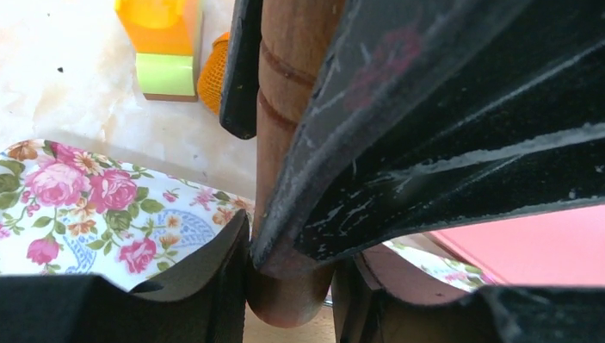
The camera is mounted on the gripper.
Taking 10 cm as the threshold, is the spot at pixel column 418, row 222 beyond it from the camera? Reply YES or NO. NO.
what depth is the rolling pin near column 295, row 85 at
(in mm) 63 mm.
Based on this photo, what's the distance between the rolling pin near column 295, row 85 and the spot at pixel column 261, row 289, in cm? 7.0 cm.
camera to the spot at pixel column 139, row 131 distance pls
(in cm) 22.4 cm.
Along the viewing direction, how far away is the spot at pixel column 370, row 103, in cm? 3.8 cm.
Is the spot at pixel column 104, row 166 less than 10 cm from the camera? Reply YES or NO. NO.
